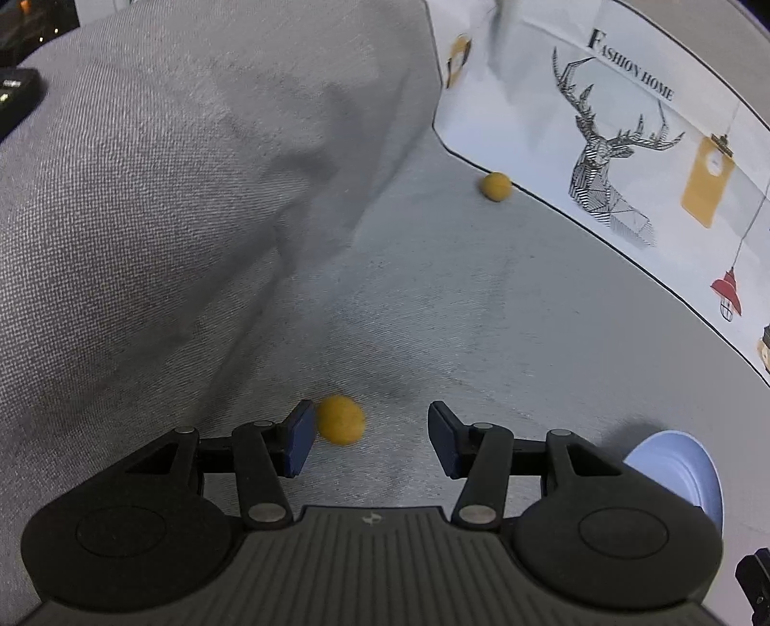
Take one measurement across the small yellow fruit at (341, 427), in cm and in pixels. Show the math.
Real size ≈ 2.8 cm
Endpoints: (341, 395), (341, 446)
Size in pixels = 446 - 395 = 51 px
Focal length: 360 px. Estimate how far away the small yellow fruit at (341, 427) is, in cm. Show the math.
Depth = focal length * real size / size in pixels = 360 * 2.8 / 51 = 19.8 cm
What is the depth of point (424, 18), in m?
0.188
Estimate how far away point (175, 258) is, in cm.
11.1
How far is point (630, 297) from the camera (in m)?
0.275
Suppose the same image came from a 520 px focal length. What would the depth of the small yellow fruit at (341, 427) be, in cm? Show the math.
Depth = focal length * real size / size in pixels = 520 * 2.8 / 51 = 28.5 cm
